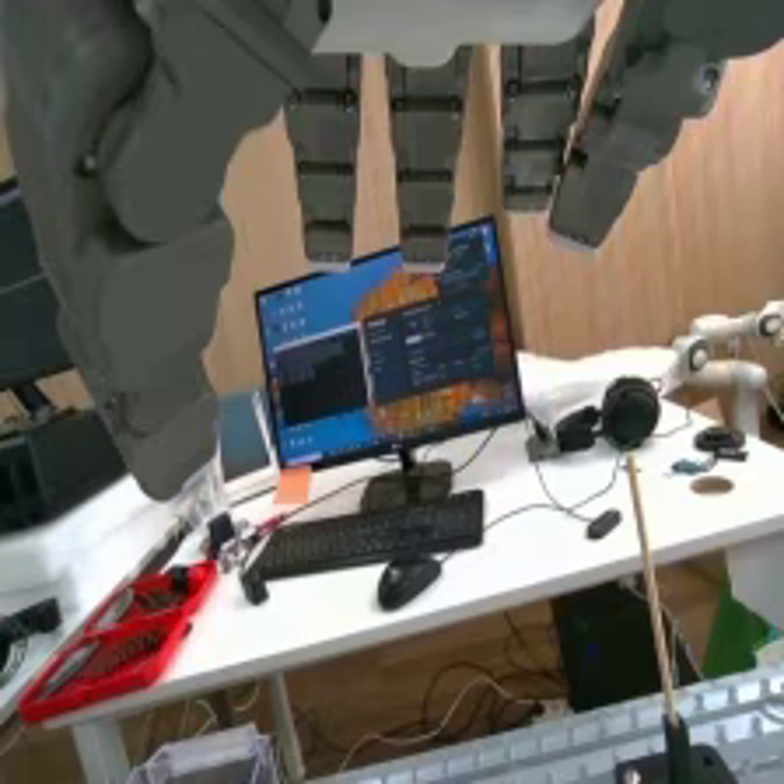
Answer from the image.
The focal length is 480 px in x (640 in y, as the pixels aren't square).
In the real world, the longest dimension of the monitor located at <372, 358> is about 53.2 centimetres.
